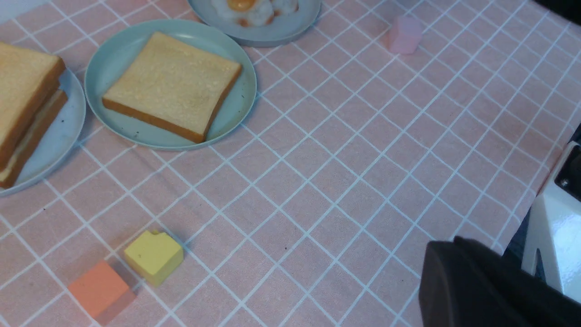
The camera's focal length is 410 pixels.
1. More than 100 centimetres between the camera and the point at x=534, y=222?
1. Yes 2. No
2
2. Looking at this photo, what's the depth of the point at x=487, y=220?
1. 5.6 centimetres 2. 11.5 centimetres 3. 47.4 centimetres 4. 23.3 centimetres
3
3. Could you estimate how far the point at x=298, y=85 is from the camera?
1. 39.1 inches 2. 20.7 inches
2
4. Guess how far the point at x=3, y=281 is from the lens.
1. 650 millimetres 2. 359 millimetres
2
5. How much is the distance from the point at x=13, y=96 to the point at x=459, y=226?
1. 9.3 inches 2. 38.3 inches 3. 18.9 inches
3
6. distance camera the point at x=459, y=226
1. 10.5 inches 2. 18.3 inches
2
